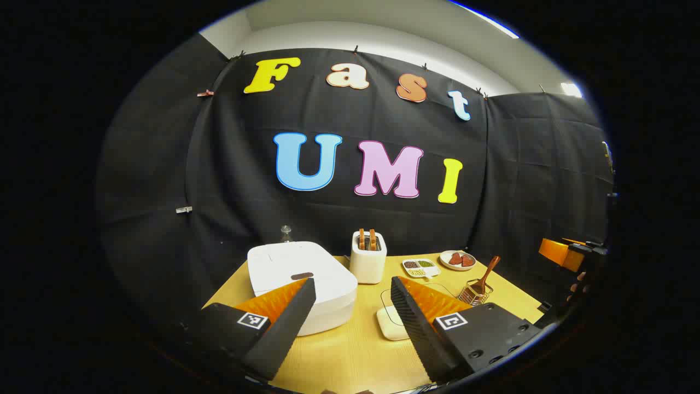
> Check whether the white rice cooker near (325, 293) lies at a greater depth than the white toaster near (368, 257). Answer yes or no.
No
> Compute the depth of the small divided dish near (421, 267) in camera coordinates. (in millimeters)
~664 mm
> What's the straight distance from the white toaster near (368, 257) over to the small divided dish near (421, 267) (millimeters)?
~285 mm
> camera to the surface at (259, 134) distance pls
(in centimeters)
~72.3 cm
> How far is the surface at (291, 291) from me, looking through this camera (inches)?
~4.7 in
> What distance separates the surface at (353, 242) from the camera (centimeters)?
~61.6 cm
